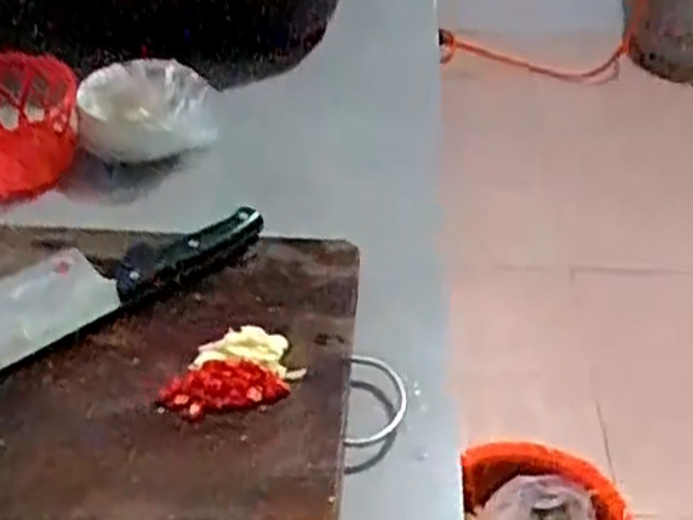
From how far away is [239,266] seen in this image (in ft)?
2.18

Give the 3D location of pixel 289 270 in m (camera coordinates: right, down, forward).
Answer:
(-0.041, 0.008, 0.664)

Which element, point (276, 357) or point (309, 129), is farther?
point (309, 129)

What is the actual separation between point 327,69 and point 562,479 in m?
0.57

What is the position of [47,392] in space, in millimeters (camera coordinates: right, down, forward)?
(-197, 87, 606)

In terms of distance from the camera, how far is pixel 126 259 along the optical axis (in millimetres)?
666

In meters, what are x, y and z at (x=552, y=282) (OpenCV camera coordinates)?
(0.274, 0.029, 1.229)

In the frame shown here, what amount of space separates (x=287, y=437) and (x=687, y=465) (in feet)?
3.10

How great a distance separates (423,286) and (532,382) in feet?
0.89

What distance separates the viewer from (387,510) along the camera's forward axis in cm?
55.2

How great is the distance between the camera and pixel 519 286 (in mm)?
1260

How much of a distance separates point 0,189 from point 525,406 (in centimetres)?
86.9

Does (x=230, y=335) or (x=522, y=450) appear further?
(x=522, y=450)

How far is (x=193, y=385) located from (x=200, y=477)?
6.8cm

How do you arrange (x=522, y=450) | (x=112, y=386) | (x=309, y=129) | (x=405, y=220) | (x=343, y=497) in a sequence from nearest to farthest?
(x=343, y=497), (x=112, y=386), (x=309, y=129), (x=405, y=220), (x=522, y=450)

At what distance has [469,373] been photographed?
1.36m

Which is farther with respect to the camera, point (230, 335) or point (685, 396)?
point (685, 396)

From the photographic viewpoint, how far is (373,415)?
0.62 m

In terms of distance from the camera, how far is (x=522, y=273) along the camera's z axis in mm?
1299

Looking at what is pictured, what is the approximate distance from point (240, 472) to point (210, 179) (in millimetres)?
356

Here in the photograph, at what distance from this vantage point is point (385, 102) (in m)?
0.88

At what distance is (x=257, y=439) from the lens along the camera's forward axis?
565 mm

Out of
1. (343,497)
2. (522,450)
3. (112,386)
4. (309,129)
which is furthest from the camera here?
(522,450)
